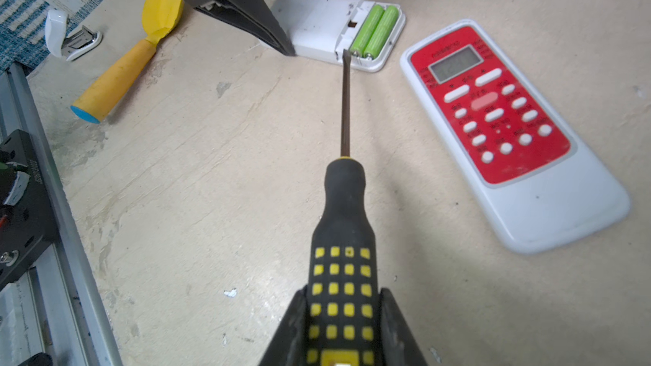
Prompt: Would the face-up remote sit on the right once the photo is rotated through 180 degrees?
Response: no

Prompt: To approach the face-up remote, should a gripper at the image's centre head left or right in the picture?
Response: right

